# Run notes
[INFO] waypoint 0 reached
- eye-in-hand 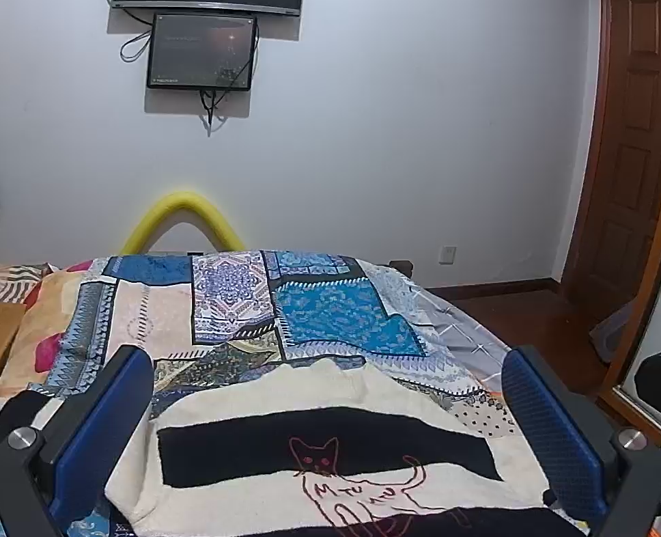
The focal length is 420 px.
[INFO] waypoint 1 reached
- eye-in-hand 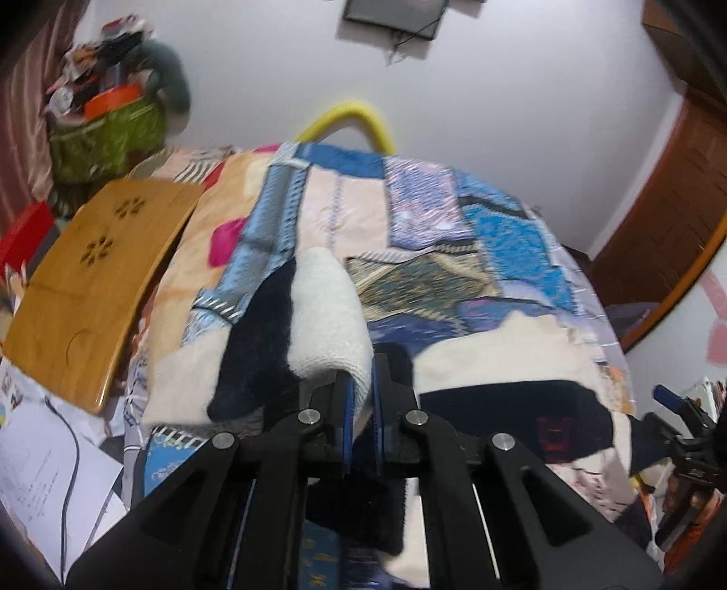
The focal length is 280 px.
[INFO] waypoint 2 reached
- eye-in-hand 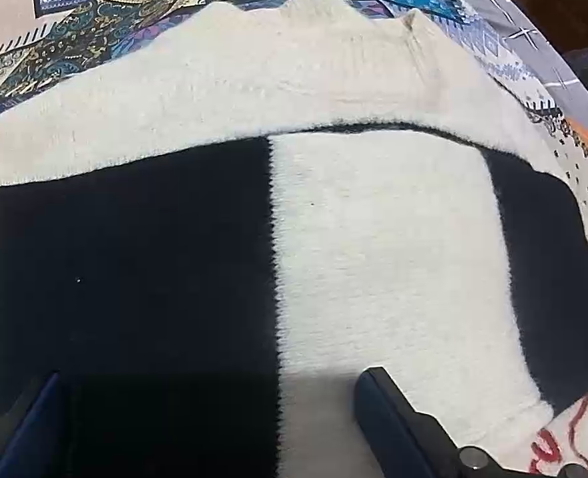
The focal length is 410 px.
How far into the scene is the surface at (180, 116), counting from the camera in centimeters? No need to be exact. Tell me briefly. The depth is 15 centimeters.
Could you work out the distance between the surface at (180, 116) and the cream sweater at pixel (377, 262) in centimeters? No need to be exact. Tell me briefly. I'd say 9 centimeters.
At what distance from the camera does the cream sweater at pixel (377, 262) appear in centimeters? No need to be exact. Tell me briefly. Roughly 13 centimeters.
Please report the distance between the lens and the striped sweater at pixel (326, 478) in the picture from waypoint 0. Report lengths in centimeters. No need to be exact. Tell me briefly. Approximately 40 centimeters.
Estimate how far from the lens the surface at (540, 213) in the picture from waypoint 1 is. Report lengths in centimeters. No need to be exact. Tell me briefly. About 160 centimeters from the camera.
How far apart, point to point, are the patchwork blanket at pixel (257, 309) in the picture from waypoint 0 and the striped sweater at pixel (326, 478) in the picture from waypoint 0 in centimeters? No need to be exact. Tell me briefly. The distance is about 49 centimeters.
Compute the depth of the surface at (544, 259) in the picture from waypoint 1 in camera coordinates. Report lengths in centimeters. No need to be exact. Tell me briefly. Maybe 54 centimeters.
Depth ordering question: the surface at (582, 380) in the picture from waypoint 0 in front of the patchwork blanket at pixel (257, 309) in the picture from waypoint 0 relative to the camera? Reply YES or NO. NO.
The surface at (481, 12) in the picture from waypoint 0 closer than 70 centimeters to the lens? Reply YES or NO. NO.
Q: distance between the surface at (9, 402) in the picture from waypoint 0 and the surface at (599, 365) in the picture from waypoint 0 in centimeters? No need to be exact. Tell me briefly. I'd say 211 centimeters.
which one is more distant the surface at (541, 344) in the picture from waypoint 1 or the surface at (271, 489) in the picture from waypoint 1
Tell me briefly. That's the surface at (541, 344) in the picture from waypoint 1.
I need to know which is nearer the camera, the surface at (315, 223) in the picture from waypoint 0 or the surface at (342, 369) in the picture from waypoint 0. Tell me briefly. The surface at (342, 369) in the picture from waypoint 0 is closer to the camera.
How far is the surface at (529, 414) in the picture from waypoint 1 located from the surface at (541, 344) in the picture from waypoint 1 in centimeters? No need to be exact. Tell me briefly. Close to 10 centimeters.
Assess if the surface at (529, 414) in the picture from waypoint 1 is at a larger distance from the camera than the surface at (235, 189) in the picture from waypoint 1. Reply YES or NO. NO.
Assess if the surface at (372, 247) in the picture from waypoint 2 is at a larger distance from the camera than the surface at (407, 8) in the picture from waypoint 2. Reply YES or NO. NO.
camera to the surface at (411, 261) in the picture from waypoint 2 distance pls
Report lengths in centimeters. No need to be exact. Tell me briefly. Somewhere near 13 centimeters.
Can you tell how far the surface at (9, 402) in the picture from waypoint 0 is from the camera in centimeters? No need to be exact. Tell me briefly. I'd estimate 46 centimeters.
